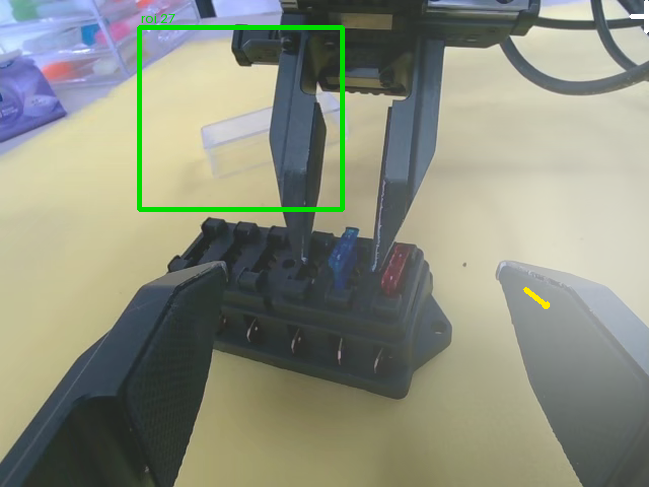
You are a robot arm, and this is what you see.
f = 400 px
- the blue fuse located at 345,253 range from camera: 13.3cm
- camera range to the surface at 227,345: 14.6cm
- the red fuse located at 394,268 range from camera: 12.8cm
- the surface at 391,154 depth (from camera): 12.6cm
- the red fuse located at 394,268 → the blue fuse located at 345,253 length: 1.7cm
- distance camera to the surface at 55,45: 49.8cm
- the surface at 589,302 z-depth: 7.1cm
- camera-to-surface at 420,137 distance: 12.6cm
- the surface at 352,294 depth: 12.5cm
